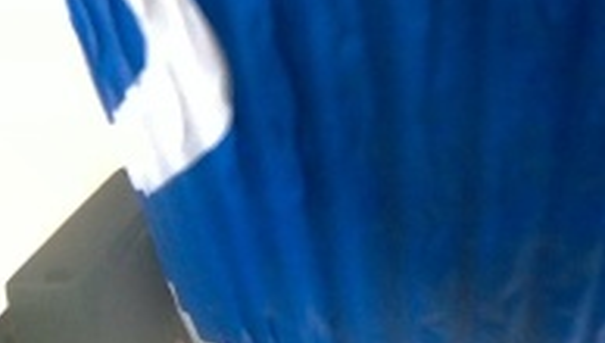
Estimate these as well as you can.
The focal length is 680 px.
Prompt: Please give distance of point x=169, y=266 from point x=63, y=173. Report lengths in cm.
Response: 21 cm.

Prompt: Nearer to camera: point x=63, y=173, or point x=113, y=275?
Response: Point x=113, y=275.

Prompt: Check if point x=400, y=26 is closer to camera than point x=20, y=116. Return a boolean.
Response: True

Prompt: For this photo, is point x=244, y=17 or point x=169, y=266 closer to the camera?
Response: Point x=244, y=17.

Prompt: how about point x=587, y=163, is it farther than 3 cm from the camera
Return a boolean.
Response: True

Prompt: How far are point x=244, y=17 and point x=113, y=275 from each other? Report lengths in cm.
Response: 4 cm.

